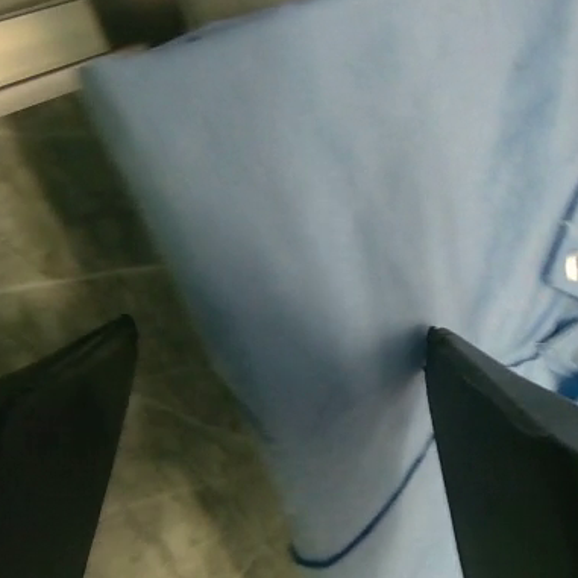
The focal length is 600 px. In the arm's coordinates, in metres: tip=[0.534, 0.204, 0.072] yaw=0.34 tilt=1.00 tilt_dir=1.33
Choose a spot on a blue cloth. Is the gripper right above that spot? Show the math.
Blue cloth: pixel (437, 141)
Going straight down, the gripper lands at: (279, 336)
Offset right in the image ~ 0.038 m
Offset up in the image ~ 0.050 m
Image right, in the arm's axes = (cos(yaw), sin(yaw)) = (cos(0.34), sin(0.34)) = (0.943, 0.333)
Image up, in the arm's axes = (-sin(yaw), cos(yaw)) = (-0.333, 0.943)
Move = offset right * image right + offset up * image up = 0.038 * (0.943, 0.333) + 0.050 * (-0.333, 0.943) = (0.019, 0.060) m
New position = tip + move = (0.534, 0.204) + (0.019, 0.060) = (0.553, 0.264) m
Length of the move = sqrt(0.019**2 + 0.060**2) = 0.063 m
Lined up (within 0.02 m)? 0.063 >= 0.02, so no
